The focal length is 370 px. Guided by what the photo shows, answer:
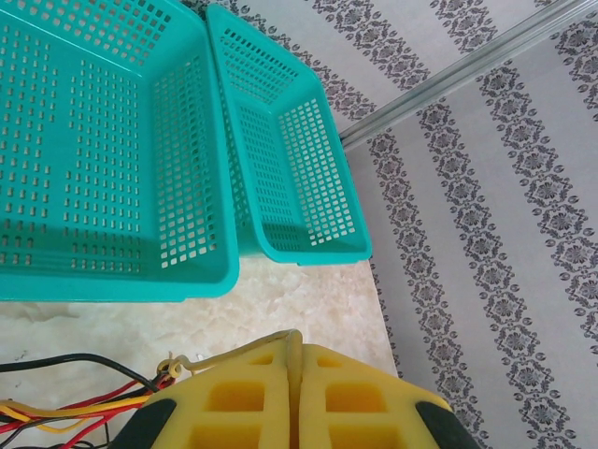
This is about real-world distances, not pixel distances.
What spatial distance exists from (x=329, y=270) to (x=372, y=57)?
41.5 centimetres

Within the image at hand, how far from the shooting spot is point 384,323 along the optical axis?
0.737m

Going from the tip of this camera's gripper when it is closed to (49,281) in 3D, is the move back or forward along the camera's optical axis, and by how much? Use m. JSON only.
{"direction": "forward", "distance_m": 0.137}

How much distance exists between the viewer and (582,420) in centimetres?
57.5

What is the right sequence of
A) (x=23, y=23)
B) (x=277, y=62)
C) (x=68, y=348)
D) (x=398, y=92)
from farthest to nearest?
(x=398, y=92), (x=277, y=62), (x=23, y=23), (x=68, y=348)

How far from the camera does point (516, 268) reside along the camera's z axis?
2.174 ft

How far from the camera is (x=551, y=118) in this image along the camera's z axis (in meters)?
0.655

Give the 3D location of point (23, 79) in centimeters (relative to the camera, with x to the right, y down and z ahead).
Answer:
(-26.9, -14.8, 36.4)

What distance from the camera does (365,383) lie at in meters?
0.071

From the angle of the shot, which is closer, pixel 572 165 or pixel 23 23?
pixel 23 23

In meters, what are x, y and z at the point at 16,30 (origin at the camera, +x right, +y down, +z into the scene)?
(-0.286, -0.204, 0.377)

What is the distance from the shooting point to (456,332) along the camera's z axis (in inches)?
28.17

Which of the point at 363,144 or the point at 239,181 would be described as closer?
the point at 239,181

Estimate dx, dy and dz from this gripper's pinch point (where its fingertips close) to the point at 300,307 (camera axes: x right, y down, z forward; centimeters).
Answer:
(1.1, 8.7, 46.7)

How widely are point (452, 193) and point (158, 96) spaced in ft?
1.929

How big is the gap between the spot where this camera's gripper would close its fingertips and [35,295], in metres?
0.206

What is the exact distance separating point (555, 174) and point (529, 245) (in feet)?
0.433

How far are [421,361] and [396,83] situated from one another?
23.07 inches

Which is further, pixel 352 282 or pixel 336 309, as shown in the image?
pixel 352 282

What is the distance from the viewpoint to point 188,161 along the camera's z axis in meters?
0.409

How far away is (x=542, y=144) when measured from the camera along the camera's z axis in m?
0.659

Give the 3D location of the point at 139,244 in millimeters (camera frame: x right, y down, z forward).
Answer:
(-165, 18, 394)

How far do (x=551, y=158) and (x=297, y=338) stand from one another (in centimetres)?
74.0

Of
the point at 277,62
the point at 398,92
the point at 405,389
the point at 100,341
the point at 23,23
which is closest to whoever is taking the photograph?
the point at 405,389

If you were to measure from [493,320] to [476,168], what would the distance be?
29.4cm

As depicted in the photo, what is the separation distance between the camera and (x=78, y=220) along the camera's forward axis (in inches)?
14.02

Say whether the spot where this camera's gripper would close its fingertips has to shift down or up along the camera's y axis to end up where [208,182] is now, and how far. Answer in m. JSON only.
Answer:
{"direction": "up", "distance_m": 0.081}
